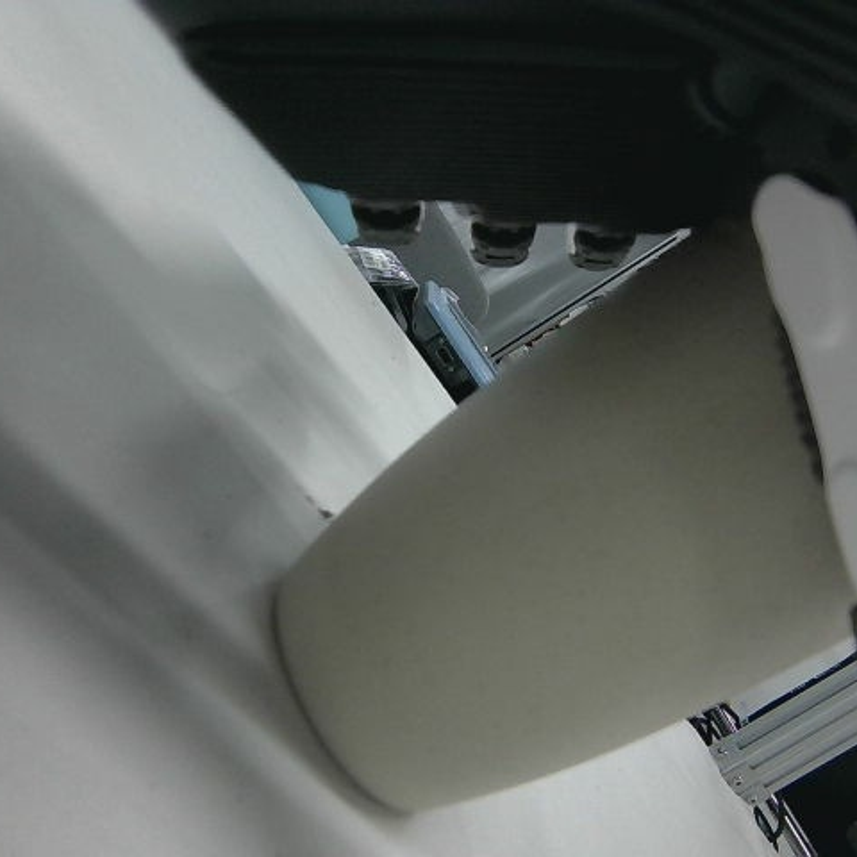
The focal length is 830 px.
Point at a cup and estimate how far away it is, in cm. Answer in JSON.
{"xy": [572, 590], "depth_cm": 11.4}
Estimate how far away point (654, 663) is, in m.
0.118
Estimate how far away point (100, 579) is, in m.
0.114
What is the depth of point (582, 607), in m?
0.114
